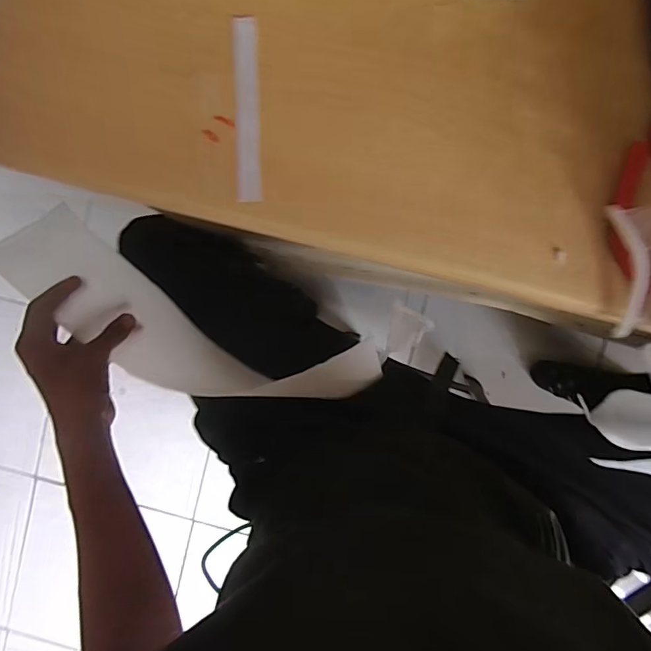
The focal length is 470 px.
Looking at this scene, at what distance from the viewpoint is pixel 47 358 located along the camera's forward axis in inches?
16.08

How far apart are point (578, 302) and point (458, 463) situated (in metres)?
0.218

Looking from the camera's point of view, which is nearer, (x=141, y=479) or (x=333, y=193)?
(x=333, y=193)

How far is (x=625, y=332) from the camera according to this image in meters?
0.283

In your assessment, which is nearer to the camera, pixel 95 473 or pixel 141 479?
pixel 95 473

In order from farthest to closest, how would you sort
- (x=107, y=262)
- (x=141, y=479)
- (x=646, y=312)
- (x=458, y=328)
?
(x=141, y=479)
(x=458, y=328)
(x=107, y=262)
(x=646, y=312)

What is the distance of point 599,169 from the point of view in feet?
0.954

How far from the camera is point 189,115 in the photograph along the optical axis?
1.050 feet

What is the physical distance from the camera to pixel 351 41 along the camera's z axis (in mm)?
309

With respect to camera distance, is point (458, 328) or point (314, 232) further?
point (458, 328)

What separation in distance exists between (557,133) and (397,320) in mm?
757

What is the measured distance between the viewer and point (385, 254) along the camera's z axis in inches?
11.95

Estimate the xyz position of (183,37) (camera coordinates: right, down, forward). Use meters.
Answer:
(-0.090, -0.184, 0.320)

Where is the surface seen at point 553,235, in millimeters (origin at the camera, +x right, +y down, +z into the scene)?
(146, -57, 294)

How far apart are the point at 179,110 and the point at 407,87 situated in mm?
148

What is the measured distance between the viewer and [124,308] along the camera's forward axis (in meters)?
0.478

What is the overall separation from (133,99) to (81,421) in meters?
0.249

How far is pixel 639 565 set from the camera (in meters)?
0.472

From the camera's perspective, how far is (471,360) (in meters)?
1.006

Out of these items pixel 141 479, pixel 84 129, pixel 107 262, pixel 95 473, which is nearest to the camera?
pixel 84 129

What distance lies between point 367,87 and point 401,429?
0.330 meters

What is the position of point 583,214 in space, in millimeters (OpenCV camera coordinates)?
(163, -69, 291)

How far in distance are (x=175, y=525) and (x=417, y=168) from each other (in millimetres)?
1072
